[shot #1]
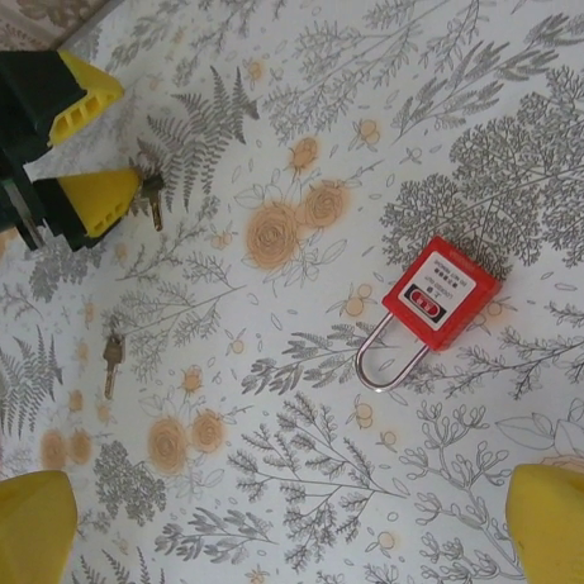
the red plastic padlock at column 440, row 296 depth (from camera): 24.3 cm
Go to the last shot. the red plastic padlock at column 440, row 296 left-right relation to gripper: right
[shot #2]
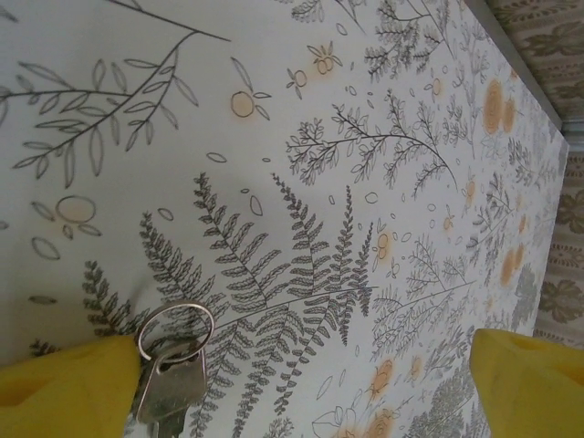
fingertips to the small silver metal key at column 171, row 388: 4.3 cm
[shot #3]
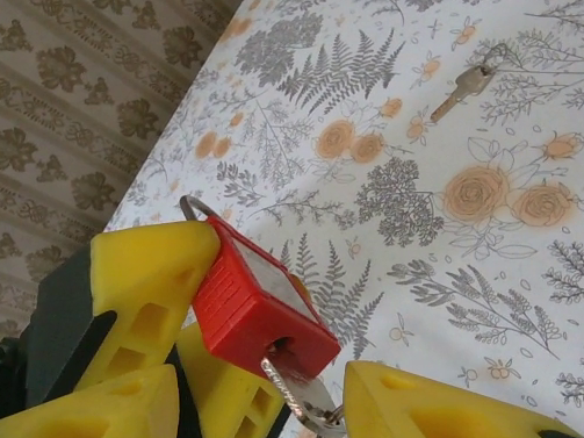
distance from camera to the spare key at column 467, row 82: 33.2 cm
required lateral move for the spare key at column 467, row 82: right
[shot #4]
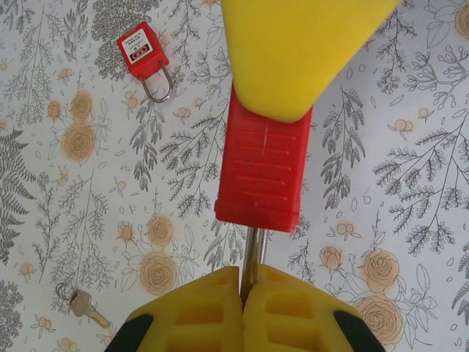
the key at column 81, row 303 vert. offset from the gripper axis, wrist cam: down: 17.3 cm
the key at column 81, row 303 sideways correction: left: 16.2 cm
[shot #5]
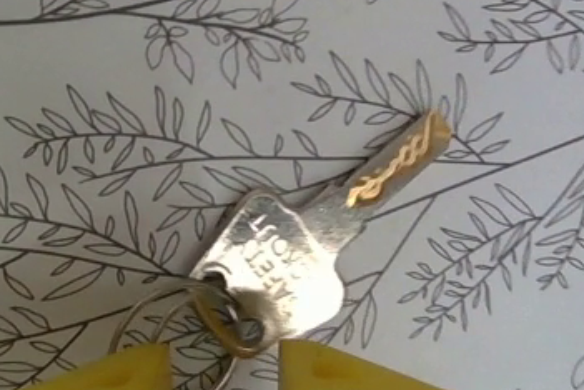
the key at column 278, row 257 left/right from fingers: right: 1.0 cm
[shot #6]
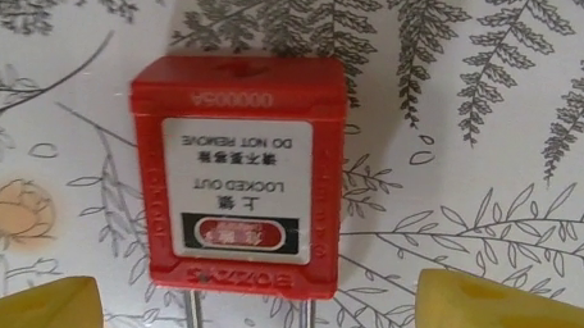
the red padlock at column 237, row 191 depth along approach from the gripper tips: 0.8 cm
